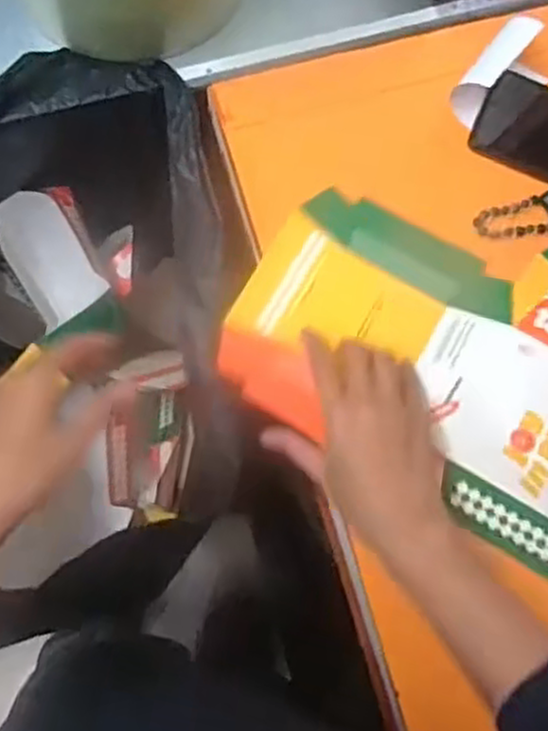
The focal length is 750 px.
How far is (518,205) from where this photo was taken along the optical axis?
58.1 centimetres

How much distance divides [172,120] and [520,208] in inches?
10.98

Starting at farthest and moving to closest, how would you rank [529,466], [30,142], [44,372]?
[30,142], [529,466], [44,372]

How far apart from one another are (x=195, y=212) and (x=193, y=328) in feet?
0.297

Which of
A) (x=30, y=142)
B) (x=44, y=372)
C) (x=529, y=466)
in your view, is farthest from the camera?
(x=30, y=142)

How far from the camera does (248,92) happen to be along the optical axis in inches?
23.13

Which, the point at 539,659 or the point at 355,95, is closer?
the point at 539,659

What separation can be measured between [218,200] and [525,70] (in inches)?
11.11

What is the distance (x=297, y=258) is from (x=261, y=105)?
133 mm

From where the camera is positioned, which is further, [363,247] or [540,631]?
[363,247]

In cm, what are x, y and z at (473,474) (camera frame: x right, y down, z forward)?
(13.4, 7.0, 54.4)

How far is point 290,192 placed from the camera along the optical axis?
572 millimetres

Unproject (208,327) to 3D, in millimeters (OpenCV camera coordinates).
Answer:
(-49, -31, 551)

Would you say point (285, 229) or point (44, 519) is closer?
point (285, 229)

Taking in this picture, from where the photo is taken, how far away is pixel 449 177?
0.578 metres

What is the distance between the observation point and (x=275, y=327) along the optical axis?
0.552 meters

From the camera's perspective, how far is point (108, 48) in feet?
1.895

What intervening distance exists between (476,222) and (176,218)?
230mm

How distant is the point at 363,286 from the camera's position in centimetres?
56.6

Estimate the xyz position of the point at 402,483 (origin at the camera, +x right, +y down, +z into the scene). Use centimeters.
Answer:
(7.5, 6.6, 47.0)

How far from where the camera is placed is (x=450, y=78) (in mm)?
581

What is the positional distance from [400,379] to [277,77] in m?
0.269

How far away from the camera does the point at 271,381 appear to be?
21.48 inches
